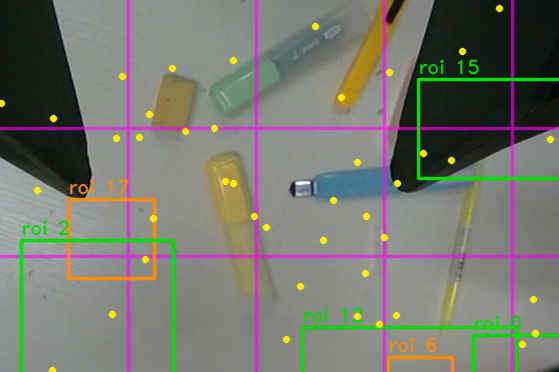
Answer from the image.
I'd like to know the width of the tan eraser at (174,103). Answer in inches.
1.0 inches

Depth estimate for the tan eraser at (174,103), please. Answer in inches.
Approximately 13.5 inches.

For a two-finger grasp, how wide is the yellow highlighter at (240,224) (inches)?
0.9 inches wide.

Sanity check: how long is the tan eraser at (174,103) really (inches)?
Best guess, 1.4 inches.

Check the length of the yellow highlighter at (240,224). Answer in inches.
4.3 inches end to end.

